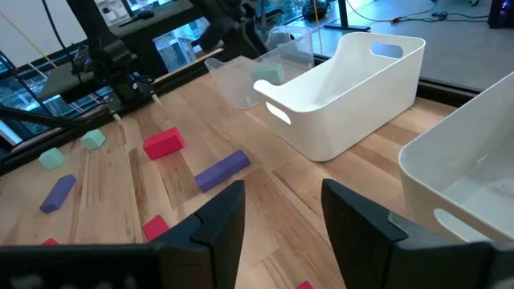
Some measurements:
Looking at the red block at pixel 165,143 and the white bin at pixel 347,96, the one that is larger in real life is the white bin.
Carrying the white bin at pixel 347,96 to the purple block at pixel 234,163 means a horizontal move to the left in the frame.
Camera depth of the white bin at pixel 347,96 relative to the red block at pixel 165,143: closer.
